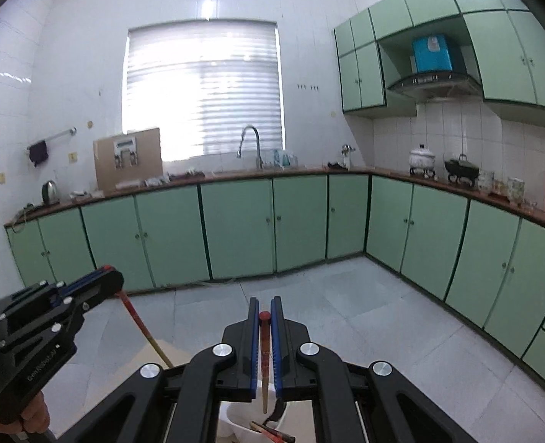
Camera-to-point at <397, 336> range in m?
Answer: 1.07 m.
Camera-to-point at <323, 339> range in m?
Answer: 1.11 m.
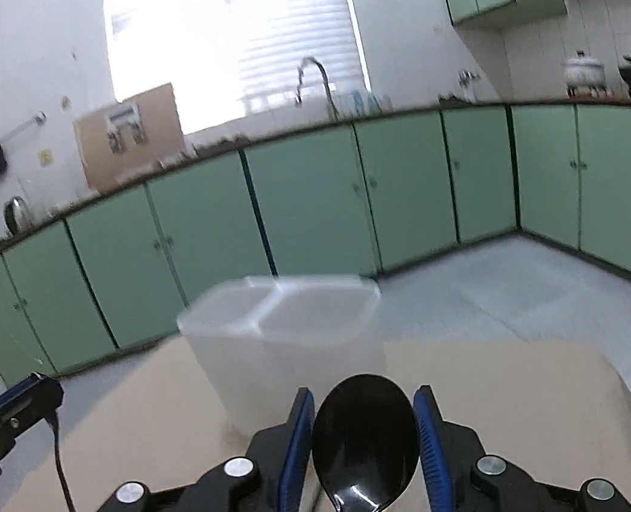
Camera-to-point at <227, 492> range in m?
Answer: 0.07 m.
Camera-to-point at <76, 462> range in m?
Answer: 0.31 m.
